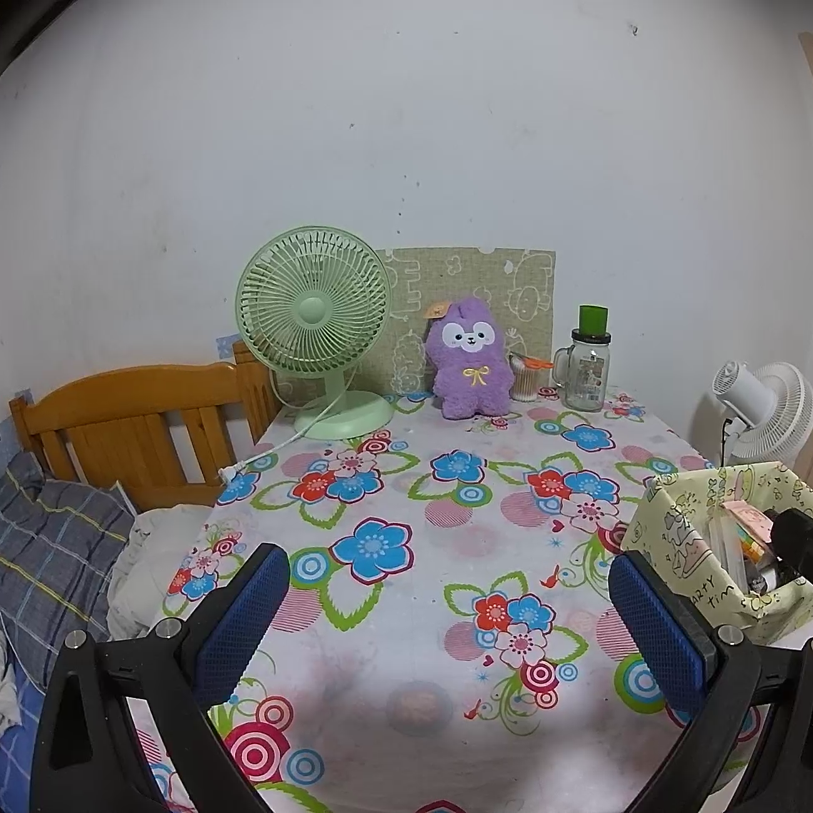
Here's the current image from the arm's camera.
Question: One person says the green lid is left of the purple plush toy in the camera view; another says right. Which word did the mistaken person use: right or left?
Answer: left

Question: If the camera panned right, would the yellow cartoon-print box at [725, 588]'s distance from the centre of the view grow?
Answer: no

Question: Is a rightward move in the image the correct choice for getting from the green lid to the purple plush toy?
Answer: no

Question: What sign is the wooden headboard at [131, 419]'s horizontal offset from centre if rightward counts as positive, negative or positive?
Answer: negative

